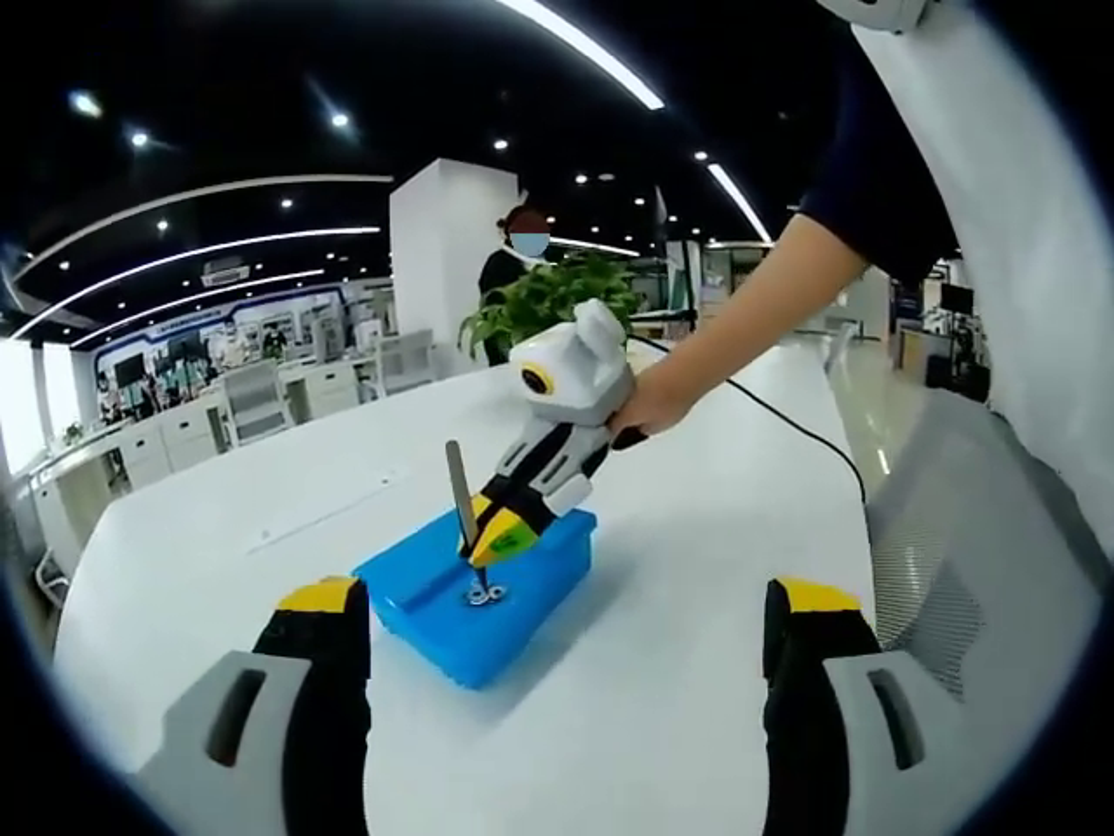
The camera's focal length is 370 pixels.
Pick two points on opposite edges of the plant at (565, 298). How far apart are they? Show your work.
Real span: about 35.3 cm
Opposite edges: (471, 315), (629, 288)
Span in the image = sqrt((629 - 471)^2 + (315 - 288)^2) = 160 px
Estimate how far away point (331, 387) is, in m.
2.251
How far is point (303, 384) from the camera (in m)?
2.127
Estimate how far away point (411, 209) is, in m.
3.086
